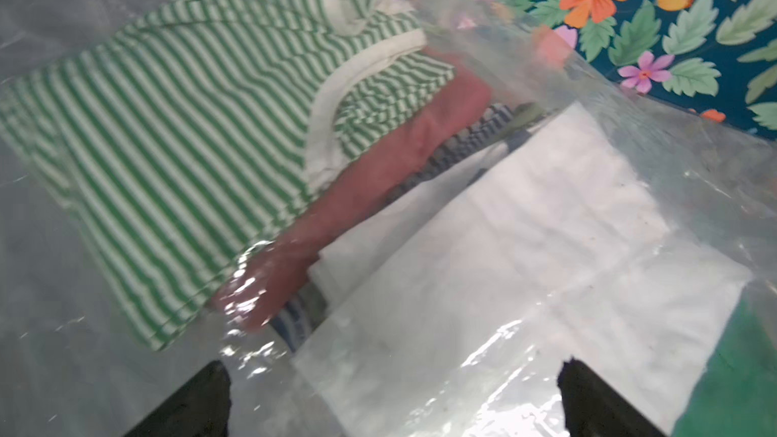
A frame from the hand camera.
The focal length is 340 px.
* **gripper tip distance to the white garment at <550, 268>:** 13.1 centimeters
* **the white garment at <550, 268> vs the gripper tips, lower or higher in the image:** higher
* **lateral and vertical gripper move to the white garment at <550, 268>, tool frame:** 8.4 centimeters right, then 4.1 centimeters down
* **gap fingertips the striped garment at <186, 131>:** 18.9 centimeters
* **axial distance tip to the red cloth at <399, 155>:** 15.0 centimeters
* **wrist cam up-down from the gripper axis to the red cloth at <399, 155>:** 0.1 centimeters up
